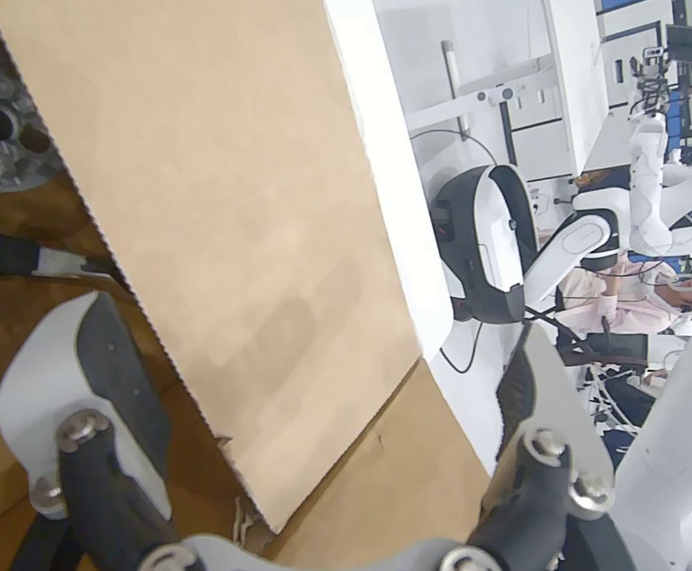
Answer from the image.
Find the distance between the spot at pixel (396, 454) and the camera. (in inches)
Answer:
7.6 in
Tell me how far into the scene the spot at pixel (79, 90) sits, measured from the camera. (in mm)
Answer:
97 mm
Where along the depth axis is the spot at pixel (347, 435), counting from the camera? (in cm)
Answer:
17.5 cm
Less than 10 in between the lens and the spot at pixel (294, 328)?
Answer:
yep
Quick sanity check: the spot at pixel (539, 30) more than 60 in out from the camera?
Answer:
yep
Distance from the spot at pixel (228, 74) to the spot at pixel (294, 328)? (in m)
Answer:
0.089 m
